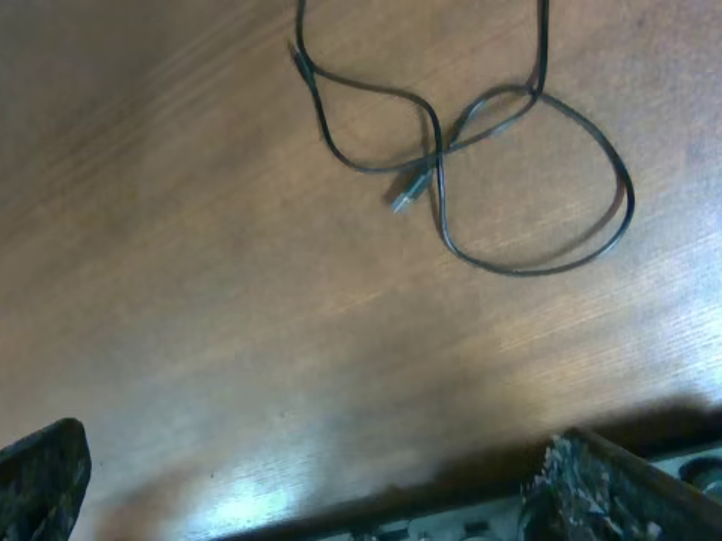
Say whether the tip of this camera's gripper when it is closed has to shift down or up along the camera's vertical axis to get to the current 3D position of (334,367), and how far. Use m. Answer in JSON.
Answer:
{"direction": "down", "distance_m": 0.034}

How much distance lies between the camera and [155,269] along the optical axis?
0.372 meters

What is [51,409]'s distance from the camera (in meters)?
0.436

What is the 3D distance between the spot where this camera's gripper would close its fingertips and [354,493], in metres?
0.297

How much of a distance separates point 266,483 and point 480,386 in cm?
18.9

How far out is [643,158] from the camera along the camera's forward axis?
0.886 ft

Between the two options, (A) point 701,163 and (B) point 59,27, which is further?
(B) point 59,27

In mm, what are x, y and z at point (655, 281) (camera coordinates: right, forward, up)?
(162, 280, -6)

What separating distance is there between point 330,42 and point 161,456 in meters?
0.354

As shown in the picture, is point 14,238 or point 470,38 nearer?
point 470,38

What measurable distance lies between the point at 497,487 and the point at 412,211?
0.626ft

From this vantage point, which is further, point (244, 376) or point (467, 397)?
point (244, 376)

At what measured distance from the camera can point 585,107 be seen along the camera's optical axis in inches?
10.73

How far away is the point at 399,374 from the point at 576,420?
111 mm

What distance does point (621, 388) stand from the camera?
296mm

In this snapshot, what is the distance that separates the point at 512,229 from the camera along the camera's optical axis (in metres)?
0.295

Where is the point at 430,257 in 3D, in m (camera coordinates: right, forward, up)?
(0.043, 0.312, 0.008)

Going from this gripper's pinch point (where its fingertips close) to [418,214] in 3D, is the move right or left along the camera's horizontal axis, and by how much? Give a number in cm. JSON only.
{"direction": "right", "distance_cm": 4.3}

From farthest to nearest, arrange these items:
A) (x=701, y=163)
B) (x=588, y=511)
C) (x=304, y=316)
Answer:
1. (x=304, y=316)
2. (x=701, y=163)
3. (x=588, y=511)

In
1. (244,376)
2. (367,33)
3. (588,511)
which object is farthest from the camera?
(244,376)

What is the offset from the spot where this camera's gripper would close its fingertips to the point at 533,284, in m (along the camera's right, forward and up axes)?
(0.109, 0.203, 0.026)

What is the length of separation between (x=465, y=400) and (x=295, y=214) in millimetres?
167

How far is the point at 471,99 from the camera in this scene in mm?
287

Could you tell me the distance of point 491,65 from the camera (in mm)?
281

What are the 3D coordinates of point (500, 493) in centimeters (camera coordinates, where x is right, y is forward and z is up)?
(8.5, 30.5, -13.7)

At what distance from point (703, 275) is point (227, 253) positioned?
29.2cm

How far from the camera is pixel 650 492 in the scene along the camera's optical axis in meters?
0.072
